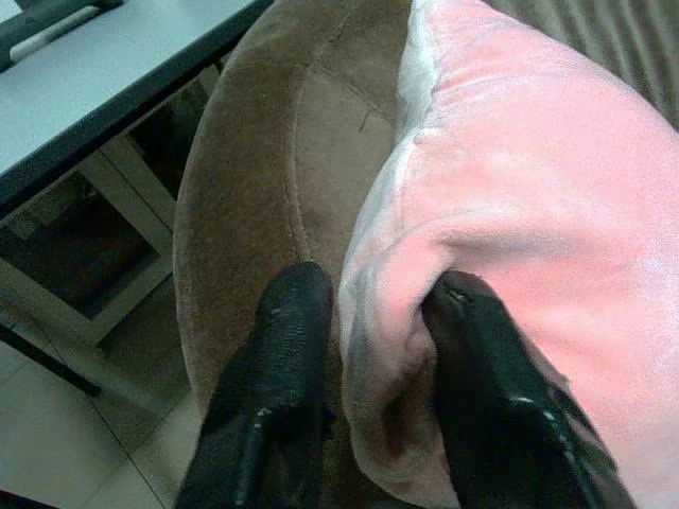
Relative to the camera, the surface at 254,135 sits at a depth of 309 mm.
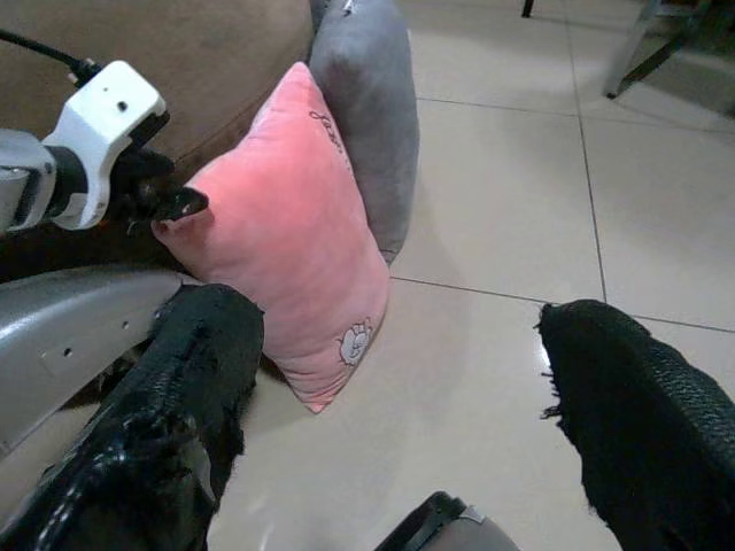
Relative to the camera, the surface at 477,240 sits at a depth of 856 mm.
